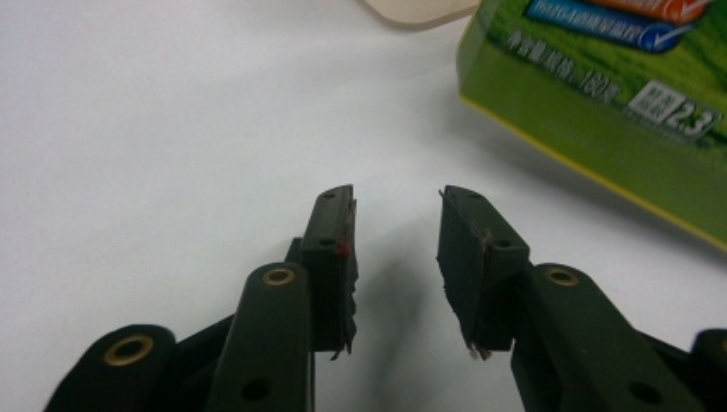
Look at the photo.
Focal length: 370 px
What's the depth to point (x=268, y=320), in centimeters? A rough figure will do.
around 6 centimeters
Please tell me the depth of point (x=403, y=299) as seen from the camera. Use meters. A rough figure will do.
around 0.12 meters
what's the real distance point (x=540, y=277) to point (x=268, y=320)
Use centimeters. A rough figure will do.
around 5 centimeters
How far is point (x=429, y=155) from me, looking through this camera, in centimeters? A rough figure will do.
around 15 centimeters
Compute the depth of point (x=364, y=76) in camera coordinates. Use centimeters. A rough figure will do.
around 18 centimeters
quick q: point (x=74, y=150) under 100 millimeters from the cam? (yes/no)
no
